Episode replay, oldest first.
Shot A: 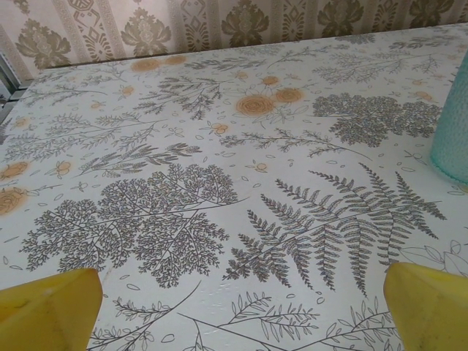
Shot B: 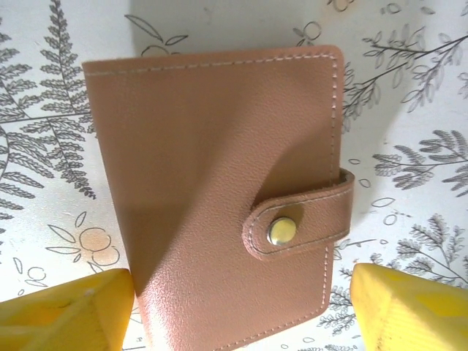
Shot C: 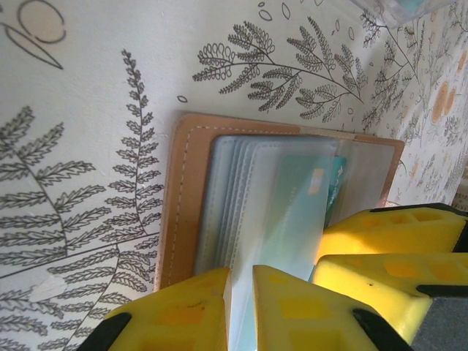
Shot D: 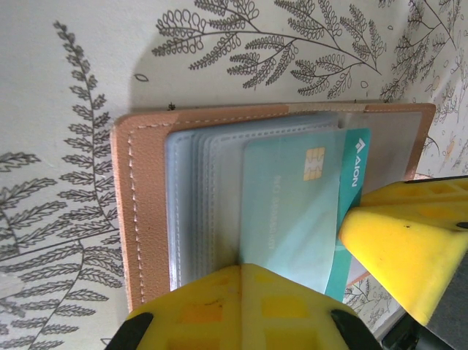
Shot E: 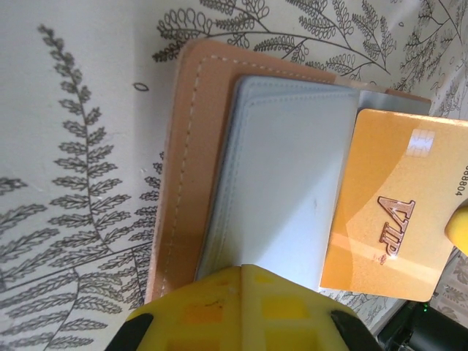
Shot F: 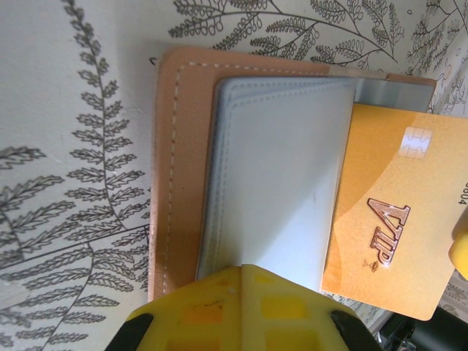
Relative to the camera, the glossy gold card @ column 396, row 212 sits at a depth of 4.5in.
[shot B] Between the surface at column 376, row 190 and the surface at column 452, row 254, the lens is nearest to the surface at column 376, row 190.
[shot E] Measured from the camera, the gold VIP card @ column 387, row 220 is 4.6in away.
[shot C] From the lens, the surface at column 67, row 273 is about 2.7in away.
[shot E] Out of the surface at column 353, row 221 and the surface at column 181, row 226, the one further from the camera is the surface at column 353, row 221.
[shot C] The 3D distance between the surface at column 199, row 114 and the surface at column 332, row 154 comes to 2.7in.
